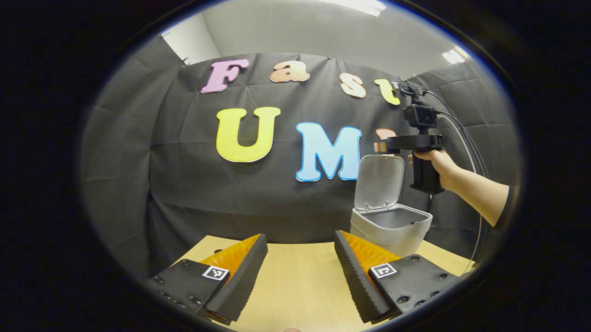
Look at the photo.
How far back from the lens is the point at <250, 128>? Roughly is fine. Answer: It's roughly 72 cm from the lens.
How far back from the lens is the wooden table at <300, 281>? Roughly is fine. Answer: It's roughly 38 cm from the lens.
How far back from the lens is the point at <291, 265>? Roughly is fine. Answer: It's roughly 49 cm from the lens.
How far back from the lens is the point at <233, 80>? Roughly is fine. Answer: It's roughly 72 cm from the lens.
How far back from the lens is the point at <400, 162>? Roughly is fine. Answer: It's roughly 46 cm from the lens.
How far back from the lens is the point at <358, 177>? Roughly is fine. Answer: It's roughly 46 cm from the lens.
